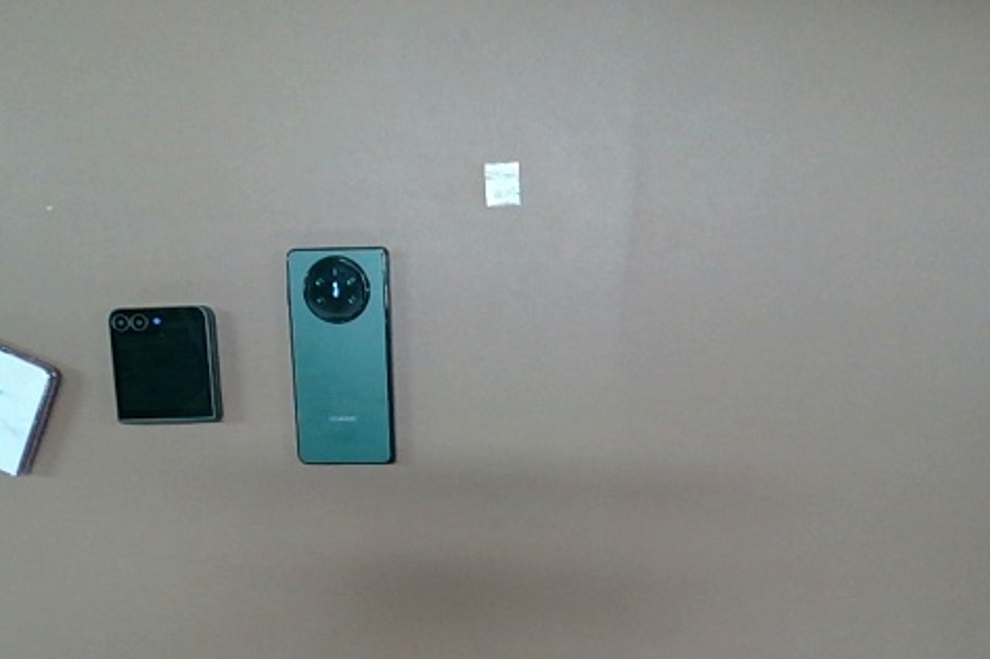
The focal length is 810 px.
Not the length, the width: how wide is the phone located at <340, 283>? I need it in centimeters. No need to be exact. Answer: 7 cm
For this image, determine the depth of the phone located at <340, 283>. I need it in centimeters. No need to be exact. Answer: 58 cm
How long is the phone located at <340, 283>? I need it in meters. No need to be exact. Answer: 0.16 m
